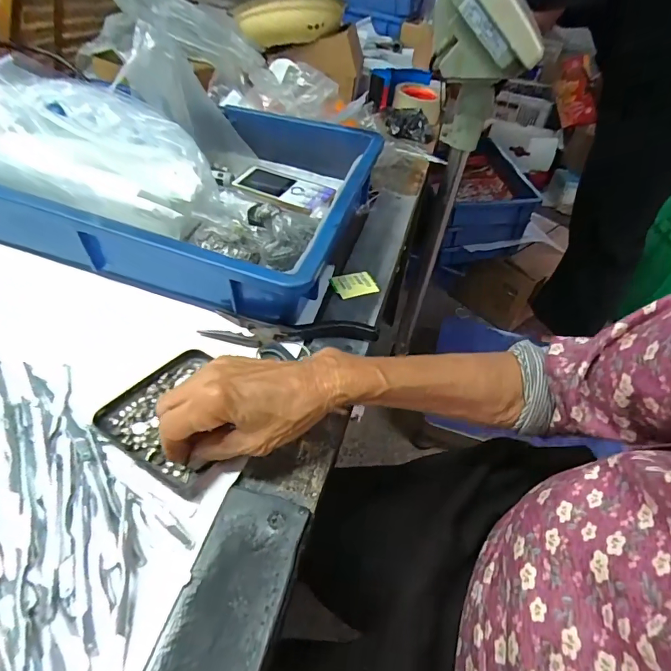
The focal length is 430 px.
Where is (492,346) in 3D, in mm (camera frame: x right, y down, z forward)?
(629, 45, 1670)

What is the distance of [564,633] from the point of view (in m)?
0.221

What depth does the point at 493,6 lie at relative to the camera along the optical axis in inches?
24.83

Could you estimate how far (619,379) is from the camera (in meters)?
0.266

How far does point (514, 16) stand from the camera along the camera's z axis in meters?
0.692

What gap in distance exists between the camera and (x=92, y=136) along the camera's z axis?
411 millimetres

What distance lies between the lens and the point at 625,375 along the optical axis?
0.261 meters

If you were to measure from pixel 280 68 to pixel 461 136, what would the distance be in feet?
1.087

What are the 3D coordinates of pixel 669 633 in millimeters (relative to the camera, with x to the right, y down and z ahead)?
(147, 131, 178)

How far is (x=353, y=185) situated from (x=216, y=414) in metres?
0.267

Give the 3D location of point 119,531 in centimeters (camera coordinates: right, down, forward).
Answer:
(-12.9, 11.9, 26.8)

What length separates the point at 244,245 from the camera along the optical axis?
0.448 metres

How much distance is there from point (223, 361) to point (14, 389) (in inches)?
7.06

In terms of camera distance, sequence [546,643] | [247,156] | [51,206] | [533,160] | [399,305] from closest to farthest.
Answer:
[546,643]
[51,206]
[247,156]
[399,305]
[533,160]

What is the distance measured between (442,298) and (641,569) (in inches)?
51.82

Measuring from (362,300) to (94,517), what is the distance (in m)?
0.294

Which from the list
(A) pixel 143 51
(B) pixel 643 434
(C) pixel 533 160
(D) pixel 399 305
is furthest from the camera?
(C) pixel 533 160

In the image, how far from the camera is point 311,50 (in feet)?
2.708

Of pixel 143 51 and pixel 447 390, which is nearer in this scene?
pixel 447 390

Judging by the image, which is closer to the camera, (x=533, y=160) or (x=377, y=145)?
(x=377, y=145)

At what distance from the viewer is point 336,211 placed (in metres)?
0.411

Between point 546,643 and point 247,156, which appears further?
point 247,156

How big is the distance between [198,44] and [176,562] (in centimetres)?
89.0
